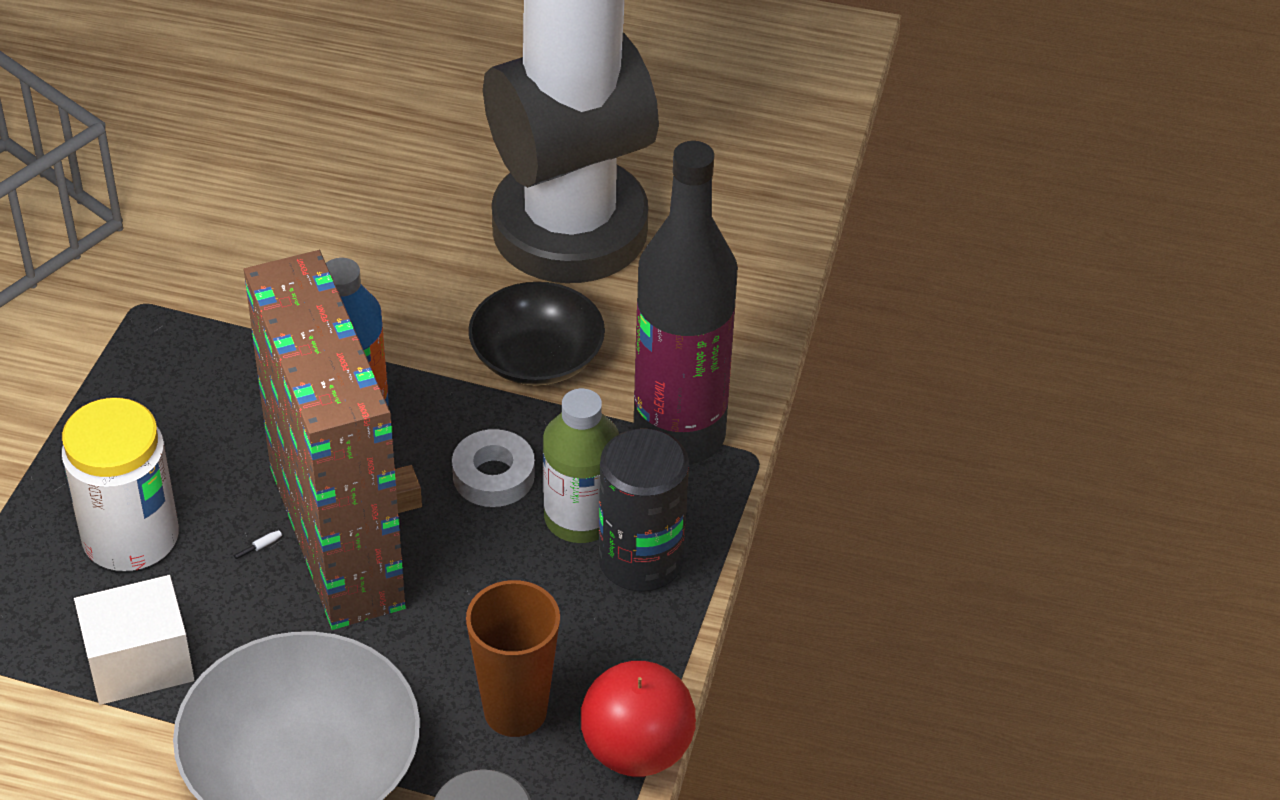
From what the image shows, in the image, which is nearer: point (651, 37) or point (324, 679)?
point (324, 679)

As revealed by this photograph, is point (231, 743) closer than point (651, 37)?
Yes

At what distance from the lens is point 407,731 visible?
1.762 meters

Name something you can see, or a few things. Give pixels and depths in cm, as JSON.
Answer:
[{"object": "jar", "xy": [119, 484], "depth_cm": 182.0}, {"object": "bottle", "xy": [686, 315], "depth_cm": 185.9}]

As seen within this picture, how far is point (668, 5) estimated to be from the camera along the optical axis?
93.87 inches

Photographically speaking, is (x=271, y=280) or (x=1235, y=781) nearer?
(x=271, y=280)

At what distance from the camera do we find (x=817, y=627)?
270.4 cm

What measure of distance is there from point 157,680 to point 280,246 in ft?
1.564

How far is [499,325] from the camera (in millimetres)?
2072

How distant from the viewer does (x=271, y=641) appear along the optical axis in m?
1.800

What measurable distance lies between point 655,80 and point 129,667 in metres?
0.811

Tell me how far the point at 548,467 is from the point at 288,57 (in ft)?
2.068

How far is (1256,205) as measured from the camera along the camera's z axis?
3180 mm

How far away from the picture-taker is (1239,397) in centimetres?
295.1

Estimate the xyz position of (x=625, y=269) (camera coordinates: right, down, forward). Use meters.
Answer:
(-0.013, -0.113, 2.138)

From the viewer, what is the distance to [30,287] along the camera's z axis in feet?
6.886

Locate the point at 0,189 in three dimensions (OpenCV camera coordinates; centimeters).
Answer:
(-52.2, -17.2, 201.1)

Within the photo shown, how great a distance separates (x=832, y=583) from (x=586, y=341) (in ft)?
2.546
